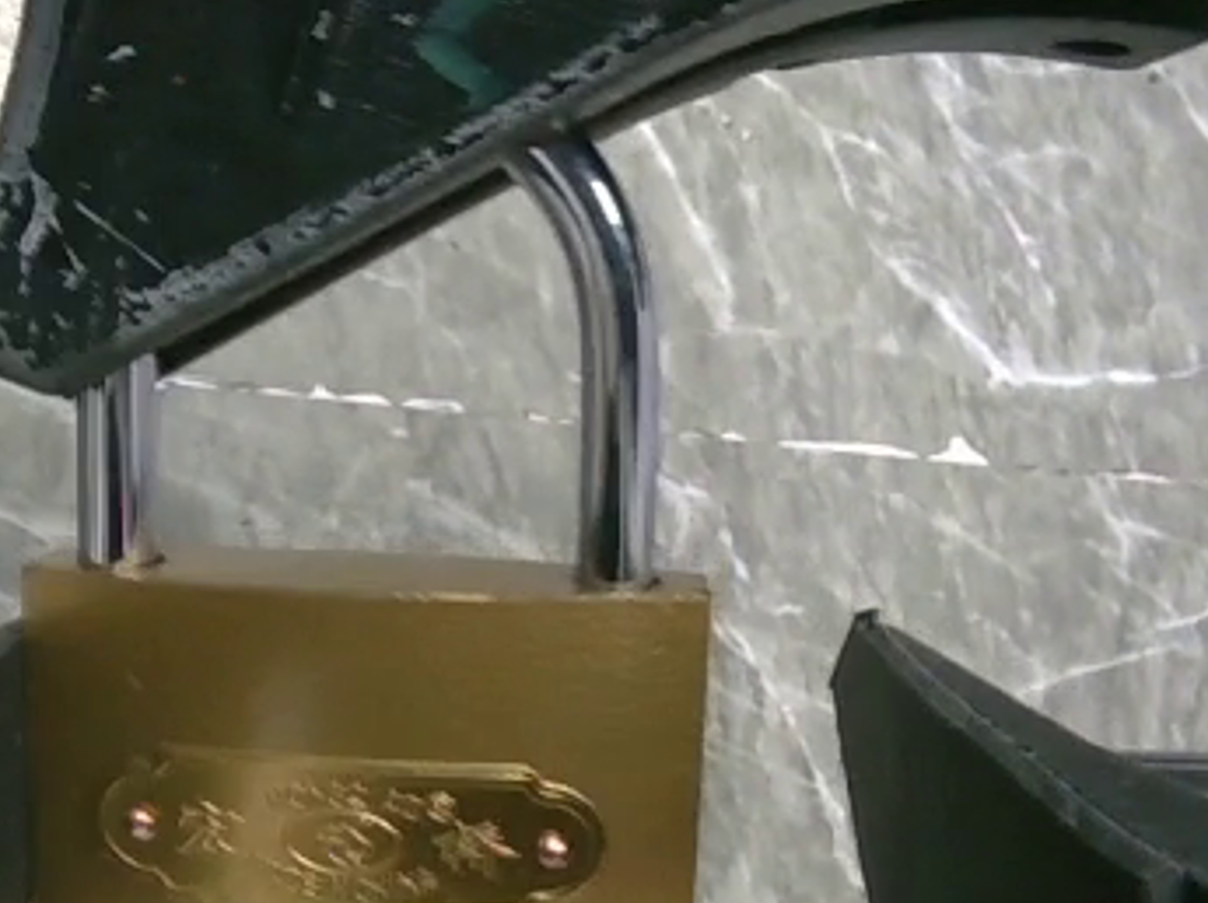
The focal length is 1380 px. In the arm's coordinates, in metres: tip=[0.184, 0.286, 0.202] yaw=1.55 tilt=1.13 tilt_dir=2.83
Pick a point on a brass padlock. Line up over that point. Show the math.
Brass padlock: at (372, 806)
Going straight down, the gripper lands at: (445, 656)
Offset right in the image: about -0.015 m
Offset up in the image: about -0.014 m
Image right, in the arm's axes = (cos(yaw), sin(yaw)) = (cos(1.55), sin(1.55)) = (0.021, 1.000)
Image up, in the arm's axes = (-sin(yaw), cos(yaw)) = (-1.000, 0.021)
Move = offset right * image right + offset up * image up = -0.015 * (0.021, 1.000) + (-0.014) * (-1.000, 0.021) = (0.014, -0.015) m
Target = tip + move = (0.184, 0.286) + (0.014, -0.015) = (0.198, 0.271) m
Length of the move = sqrt(0.014^2 + (-0.015)^2) = 0.021 m
Lined up to begin with (within 0.02 m)? 0.021 >= 0.02, so no
